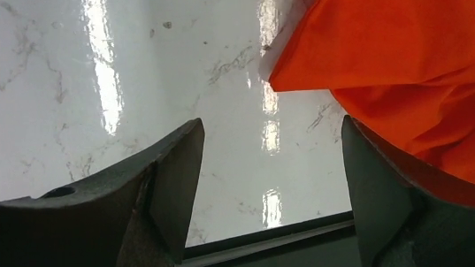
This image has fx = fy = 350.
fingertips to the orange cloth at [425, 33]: 16.6 centimeters
